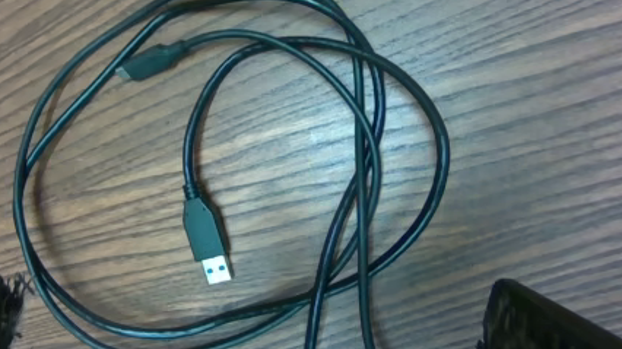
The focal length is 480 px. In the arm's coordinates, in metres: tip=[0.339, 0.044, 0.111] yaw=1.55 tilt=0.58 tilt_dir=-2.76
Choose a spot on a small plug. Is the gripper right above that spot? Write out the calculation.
Small plug: at (200, 216)
Going straight down, the gripper lands at: (325, 234)
Error right in the image ≈ -0.056 m
Error up in the image ≈ 0.006 m
Image right, in the arm's axes = (cos(yaw), sin(yaw)) = (cos(1.55), sin(1.55)) = (0.021, 1.000)
Image up, in the arm's axes = (-sin(yaw), cos(yaw)) = (-1.000, 0.021)
Move = error right × image right + error up × image up = -0.056 × (0.021, 1.000) + 0.006 × (-1.000, 0.021) = (-0.007, -0.056) m
Goal = tip + move = (0.339, 0.044) + (-0.007, -0.056) = (0.332, -0.012) m
Distance to move = √((-0.007)² + (-0.056)²) = 0.056 m
Lined up (within 0.02 m)? 0.056 ≥ 0.02, so no
